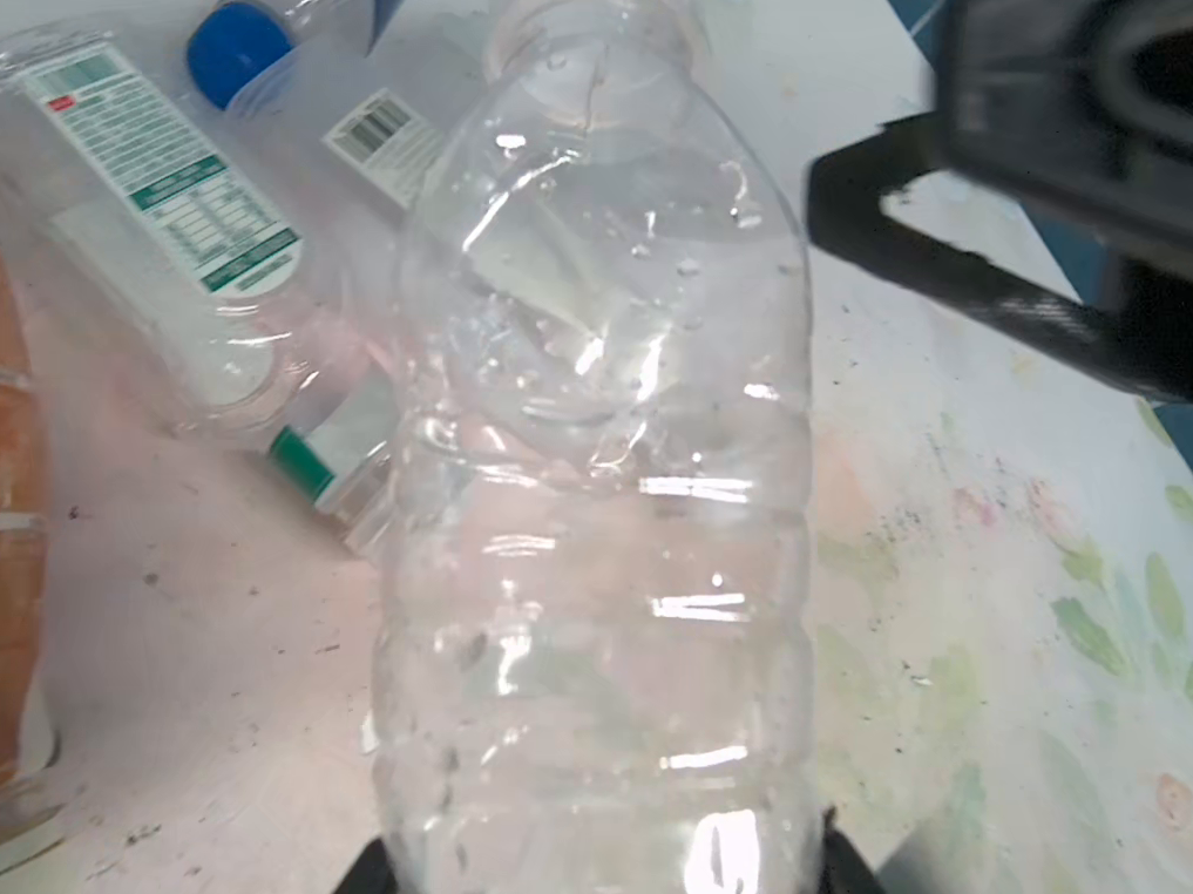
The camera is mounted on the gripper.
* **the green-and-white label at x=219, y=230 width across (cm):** 3
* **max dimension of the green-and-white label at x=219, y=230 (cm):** 8
